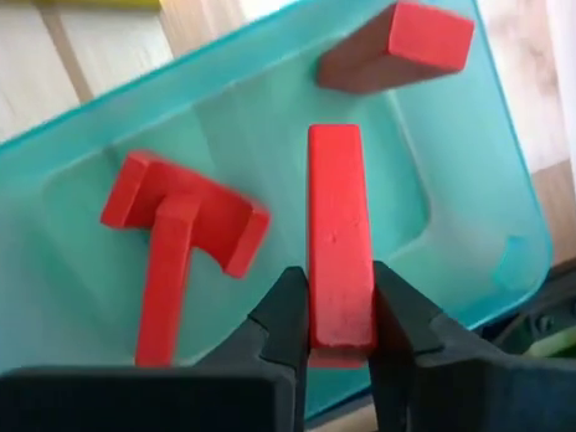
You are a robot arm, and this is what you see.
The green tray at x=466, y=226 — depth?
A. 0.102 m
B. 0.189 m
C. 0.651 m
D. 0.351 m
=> B
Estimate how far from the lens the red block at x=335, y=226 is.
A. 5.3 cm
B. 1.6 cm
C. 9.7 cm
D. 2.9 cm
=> C
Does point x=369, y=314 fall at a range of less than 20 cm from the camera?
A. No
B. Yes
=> B
